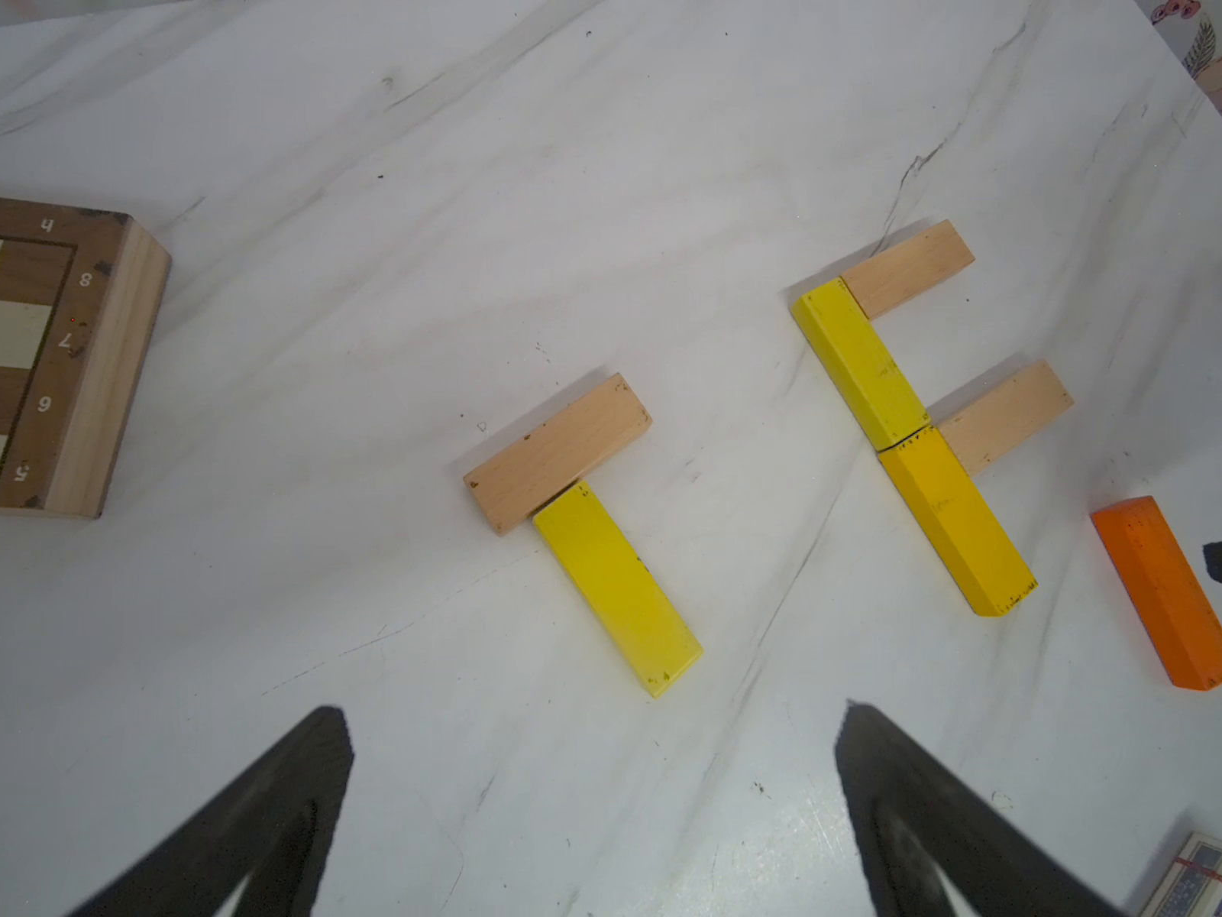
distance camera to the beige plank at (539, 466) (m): 0.23
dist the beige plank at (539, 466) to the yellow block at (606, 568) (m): 0.05
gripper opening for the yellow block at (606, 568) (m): 0.03
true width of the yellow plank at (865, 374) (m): 0.03
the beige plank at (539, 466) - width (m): 0.03
